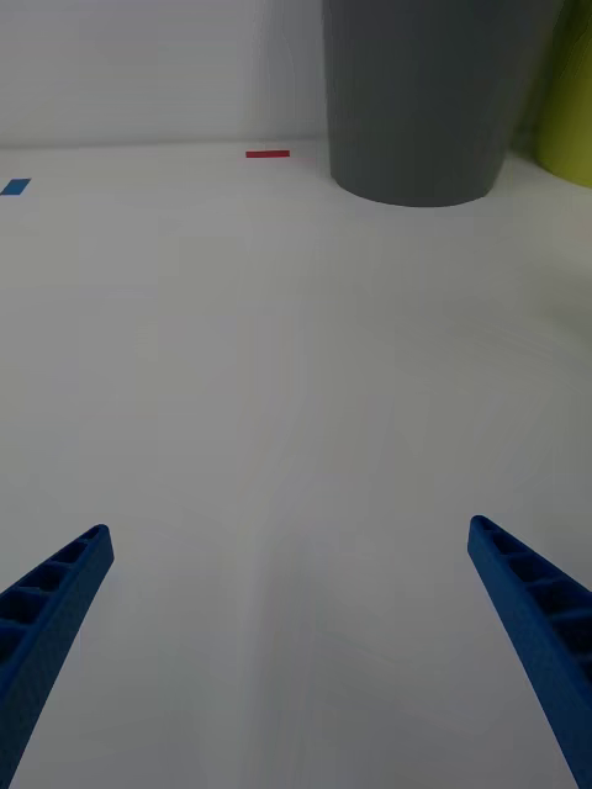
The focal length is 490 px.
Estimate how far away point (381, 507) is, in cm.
20.6
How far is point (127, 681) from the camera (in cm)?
15.9
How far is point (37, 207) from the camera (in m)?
0.418
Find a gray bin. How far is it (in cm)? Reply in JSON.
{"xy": [426, 100], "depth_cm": 35.1}
